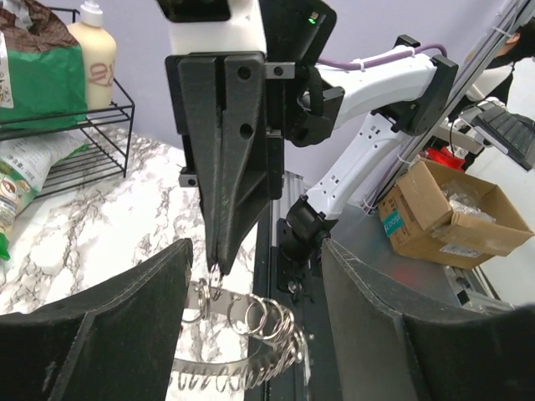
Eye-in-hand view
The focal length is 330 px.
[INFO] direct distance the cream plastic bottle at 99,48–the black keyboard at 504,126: 81.3 cm
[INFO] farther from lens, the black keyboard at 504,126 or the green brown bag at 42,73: The black keyboard
